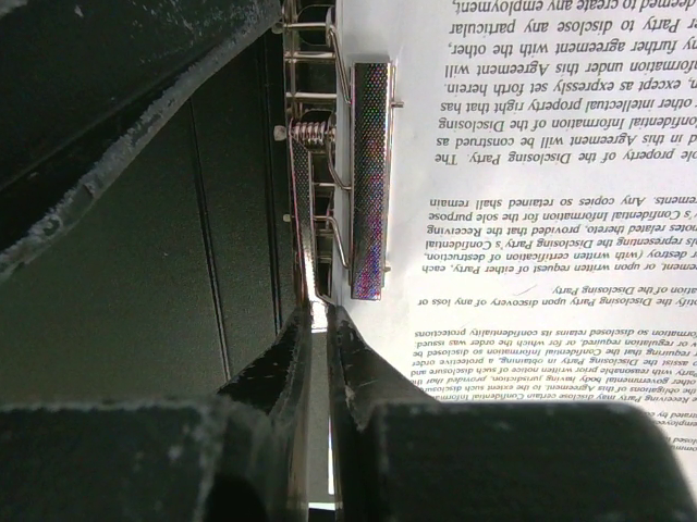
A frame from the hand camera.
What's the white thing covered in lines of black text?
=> It's a printed document that reads like a confidentiality agreement.
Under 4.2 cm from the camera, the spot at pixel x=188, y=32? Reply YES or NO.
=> NO.
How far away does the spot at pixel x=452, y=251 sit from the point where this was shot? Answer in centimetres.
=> 14.1
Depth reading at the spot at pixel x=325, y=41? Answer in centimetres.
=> 11.0
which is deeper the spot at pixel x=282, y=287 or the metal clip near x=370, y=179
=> spot at pixel x=282, y=287
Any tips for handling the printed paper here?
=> Hold it gently and keep it flat so it doesn't crease or tear.
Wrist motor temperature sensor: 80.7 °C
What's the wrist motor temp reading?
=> The wrist motor temperature reads 80.7 °C.
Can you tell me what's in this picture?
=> A black gripper is at a shiny metal spring mechanism, with upside-down printed pages on the right and dark surfaces on the left.
